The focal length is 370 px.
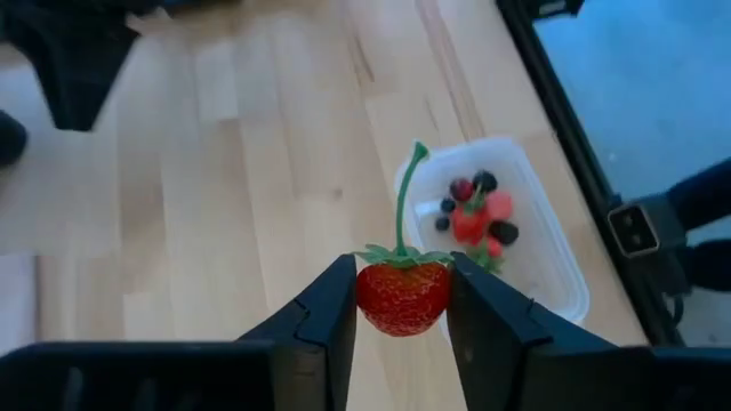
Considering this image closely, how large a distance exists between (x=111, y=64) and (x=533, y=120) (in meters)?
0.385

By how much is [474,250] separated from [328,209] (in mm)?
149

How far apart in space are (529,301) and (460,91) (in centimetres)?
37.7

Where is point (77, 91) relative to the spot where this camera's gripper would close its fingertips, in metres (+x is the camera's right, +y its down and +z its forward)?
(-0.207, -0.098, 0.138)

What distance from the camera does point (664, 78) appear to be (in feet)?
3.913

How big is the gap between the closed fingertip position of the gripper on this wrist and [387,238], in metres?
0.255

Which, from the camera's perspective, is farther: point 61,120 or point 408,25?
point 408,25

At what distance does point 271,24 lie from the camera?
455 millimetres

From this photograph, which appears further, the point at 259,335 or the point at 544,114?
the point at 544,114

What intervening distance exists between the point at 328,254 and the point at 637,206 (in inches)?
10.93

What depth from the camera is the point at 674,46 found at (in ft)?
4.026

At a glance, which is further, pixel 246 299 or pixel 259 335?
pixel 246 299

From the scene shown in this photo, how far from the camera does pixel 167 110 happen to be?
0.425 m

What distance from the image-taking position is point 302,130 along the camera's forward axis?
0.407 metres

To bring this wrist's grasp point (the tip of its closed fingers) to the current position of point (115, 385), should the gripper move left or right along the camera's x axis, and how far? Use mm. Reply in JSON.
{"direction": "left", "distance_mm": 35}

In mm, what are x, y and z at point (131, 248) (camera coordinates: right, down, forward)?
(-242, 40, 375)

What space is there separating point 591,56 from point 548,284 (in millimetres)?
1200

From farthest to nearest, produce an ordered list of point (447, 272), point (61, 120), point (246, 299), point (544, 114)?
point (544, 114) → point (246, 299) → point (61, 120) → point (447, 272)

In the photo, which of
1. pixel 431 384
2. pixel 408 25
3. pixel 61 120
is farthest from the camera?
pixel 408 25

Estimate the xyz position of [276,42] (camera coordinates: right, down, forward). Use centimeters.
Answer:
(-11.1, -20.2, 44.6)

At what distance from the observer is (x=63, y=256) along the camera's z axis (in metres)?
0.376

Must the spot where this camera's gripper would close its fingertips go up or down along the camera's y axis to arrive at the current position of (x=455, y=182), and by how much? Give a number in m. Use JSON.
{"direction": "up", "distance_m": 0.046}

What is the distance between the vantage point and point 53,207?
394mm

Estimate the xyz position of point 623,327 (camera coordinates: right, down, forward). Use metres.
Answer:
(0.228, 0.106, 0.328)

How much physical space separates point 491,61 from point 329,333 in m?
0.434

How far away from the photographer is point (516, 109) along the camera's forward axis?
402mm

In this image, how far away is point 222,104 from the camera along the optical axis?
0.423 m
